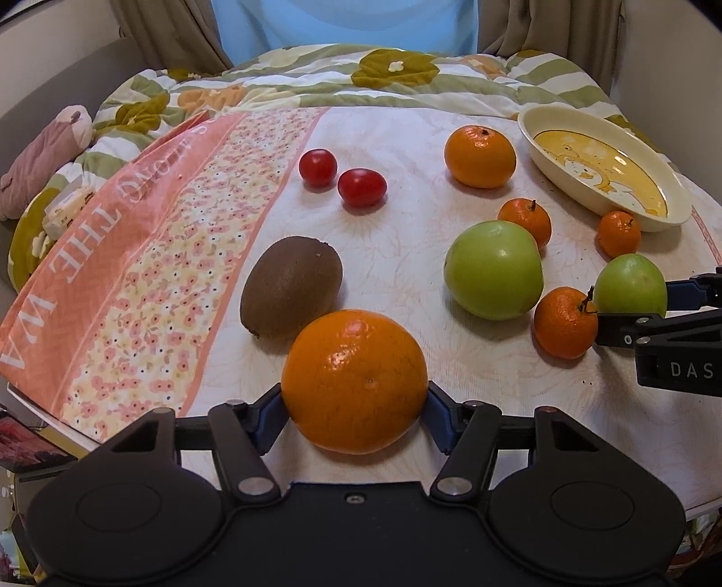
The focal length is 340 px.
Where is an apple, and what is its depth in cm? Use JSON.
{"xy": [492, 266], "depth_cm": 15.2}
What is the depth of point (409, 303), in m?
0.192
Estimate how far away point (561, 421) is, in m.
0.083
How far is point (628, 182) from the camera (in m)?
0.240
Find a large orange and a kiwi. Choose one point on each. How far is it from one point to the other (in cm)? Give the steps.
Large orange: pixel (354, 379), depth ≈ 11.5 cm
Kiwi: pixel (292, 286), depth ≈ 16.8 cm
Difference in the image plane ≈ 4.9 cm
Depth difference = 16.8 - 11.5 = 5.3 cm
Distance = sqrt(difference in the image plane^2 + depth difference^2) = sqrt(4.9^2 + 5.3^2) = 7.2 cm
